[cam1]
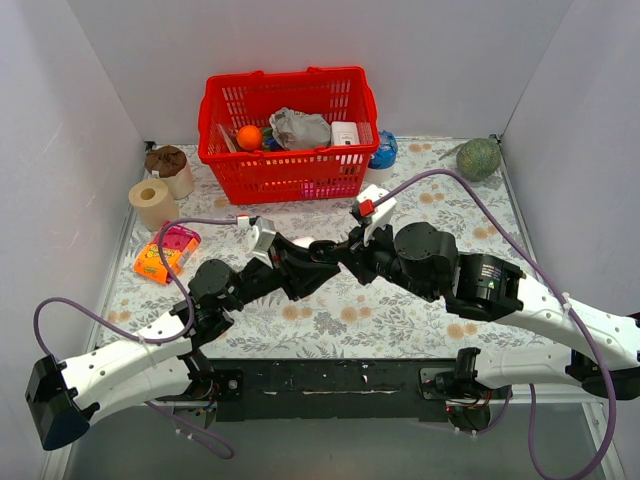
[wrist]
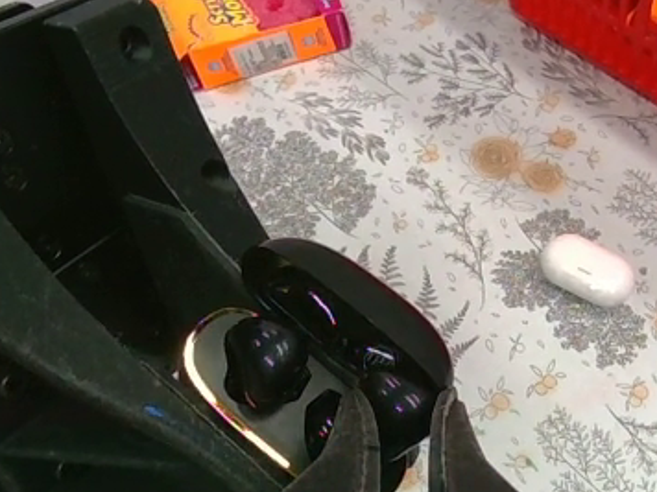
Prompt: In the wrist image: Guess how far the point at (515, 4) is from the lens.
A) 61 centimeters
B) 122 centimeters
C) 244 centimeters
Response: A

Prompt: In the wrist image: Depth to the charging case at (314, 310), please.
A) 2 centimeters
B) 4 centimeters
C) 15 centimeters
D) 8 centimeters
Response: C

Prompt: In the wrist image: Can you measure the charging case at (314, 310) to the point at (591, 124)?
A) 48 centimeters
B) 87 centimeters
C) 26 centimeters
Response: A

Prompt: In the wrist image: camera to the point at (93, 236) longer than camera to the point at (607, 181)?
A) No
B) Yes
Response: A

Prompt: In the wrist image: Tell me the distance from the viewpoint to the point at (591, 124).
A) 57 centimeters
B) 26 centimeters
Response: A

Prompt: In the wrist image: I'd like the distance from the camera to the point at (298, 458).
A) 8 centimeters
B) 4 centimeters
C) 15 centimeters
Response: C

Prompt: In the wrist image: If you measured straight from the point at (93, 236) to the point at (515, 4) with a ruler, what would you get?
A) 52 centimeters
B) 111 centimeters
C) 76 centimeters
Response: A

